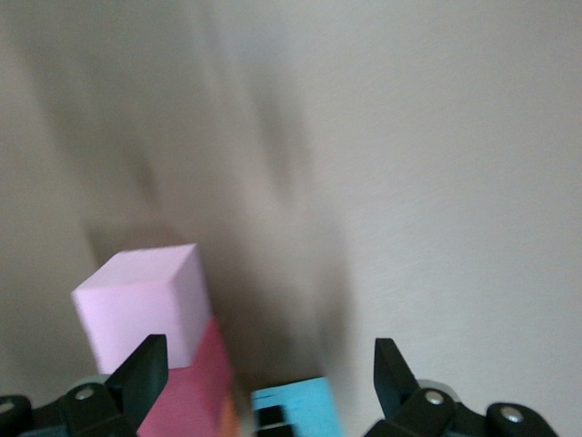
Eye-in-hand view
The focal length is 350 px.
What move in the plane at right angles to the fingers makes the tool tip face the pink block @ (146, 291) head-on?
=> Left by 7.9 centimeters, then up by 1.6 centimeters
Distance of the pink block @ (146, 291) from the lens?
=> 21.2 centimeters
